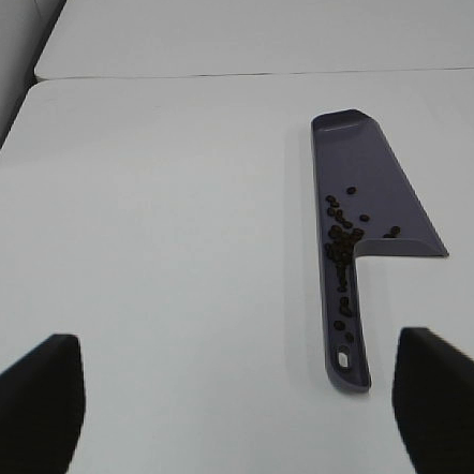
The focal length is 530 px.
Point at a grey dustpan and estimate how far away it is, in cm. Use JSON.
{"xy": [367, 192], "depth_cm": 52.3}
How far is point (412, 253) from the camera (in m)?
0.47
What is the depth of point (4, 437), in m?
0.08
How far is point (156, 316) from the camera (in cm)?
43.0
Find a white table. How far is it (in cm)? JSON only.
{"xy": [164, 209], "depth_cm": 51.2}
